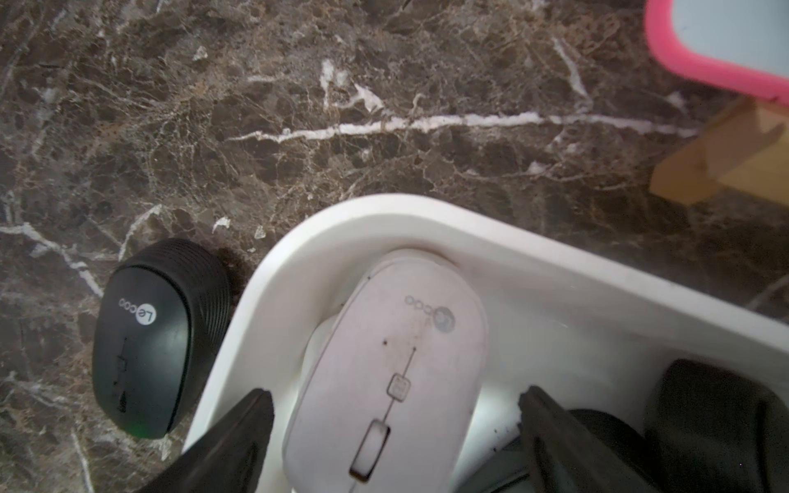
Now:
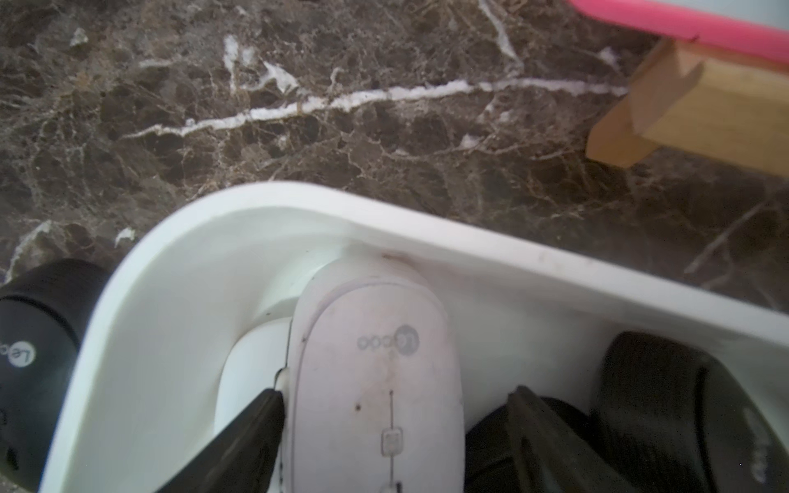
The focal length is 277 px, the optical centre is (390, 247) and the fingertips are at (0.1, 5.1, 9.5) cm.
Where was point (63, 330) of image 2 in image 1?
[179, 297]
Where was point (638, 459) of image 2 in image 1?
[696, 478]
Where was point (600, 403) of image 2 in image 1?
[657, 423]
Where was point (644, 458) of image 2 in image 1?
[702, 478]
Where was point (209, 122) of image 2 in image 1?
[302, 132]
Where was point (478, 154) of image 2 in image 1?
[544, 180]
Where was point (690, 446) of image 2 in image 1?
[751, 473]
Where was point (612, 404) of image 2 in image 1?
[669, 424]
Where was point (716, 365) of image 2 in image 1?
[776, 401]
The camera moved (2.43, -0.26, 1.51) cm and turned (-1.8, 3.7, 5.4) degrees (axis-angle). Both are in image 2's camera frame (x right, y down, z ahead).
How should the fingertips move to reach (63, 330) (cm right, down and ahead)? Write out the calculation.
In image 1: (179, 297)
Lens distortion: small
Corrected for the turn = (179, 297) rotated by (1.8, -3.7, -5.4) degrees = (156, 312)
Shift in x = 156 − 63 = 93 px
Pixels from centre = 156 − 390 = -234 px
Depth = (focal length × move right − pixels from centre × move ahead) / shift = (277 × 2.43 − (-234) × 1.51) / 93 = (673.11 − (-353.34)) / 93 = 1026.45 / 93 = 11.0 cm
Right of the camera ≈ -13.1 cm
Down from the camera ≈ 3.1 cm
From the fingertips = (right, down, depth) − fingertips = (-13.1, 3.1, 11.0) − (0.1, 5.1, 9.5) = (-13.2, -2.0, 1.5) cm
Between the fingers? no
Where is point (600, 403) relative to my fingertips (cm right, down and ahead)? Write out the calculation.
In image 1: (657, 423)
Lens distortion: small
Corrected for the turn = (657, 423) rotated by (1.8, -3.7, -5.4) degrees = (634, 378)
Shift in x = 634 − 600 = 34 px
Pixels from centre = 634 − 390 = 244 px
Depth = (focal length × move right − pixels from centre × move ahead) / shift = (277 × 2.43 − 244 × 1.51) / 34 = (673.11 − 368.44) / 34 = 304.67 / 34 = 9.0 cm
Right of the camera ≈ 6.8 cm
Down from the camera ≈ 4.7 cm
From the fingertips = (right, down, depth) − fingertips = (6.8, 4.7, 9.0) − (0.1, 5.1, 9.5) = (6.7, -0.4, -0.5) cm
Between the fingers? no
